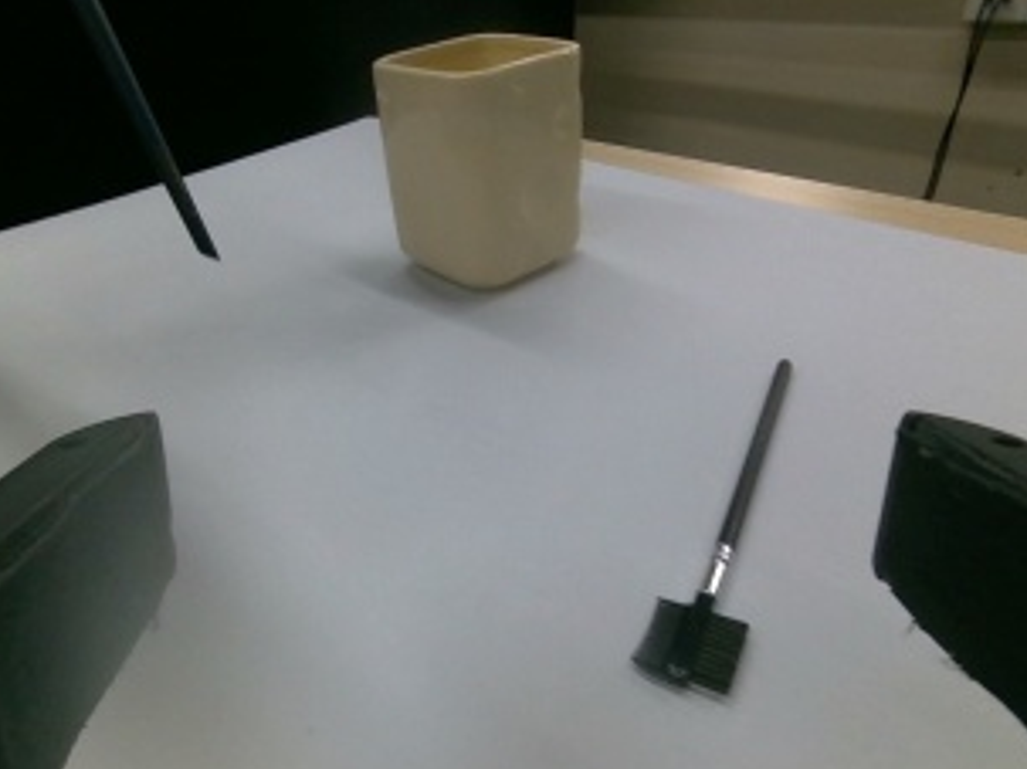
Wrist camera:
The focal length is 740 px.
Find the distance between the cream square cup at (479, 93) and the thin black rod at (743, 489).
I'd say 20.2 centimeters.

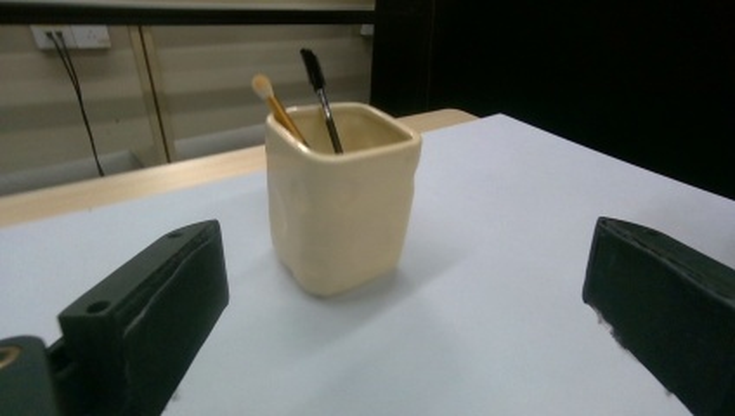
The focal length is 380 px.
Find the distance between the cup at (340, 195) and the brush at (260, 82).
I'd say 8.8 centimeters.

